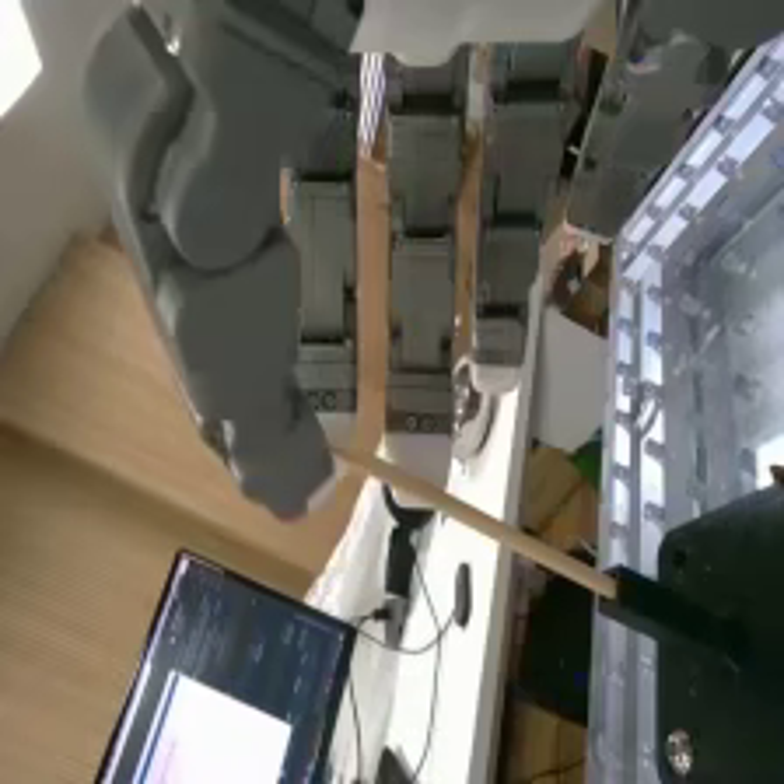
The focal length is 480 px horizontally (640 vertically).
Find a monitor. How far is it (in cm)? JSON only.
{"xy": [239, 680], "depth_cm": 76.7}
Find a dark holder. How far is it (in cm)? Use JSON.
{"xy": [715, 614], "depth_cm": 16.0}
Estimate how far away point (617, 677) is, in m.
0.21
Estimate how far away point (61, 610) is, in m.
2.23
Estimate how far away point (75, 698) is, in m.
2.16
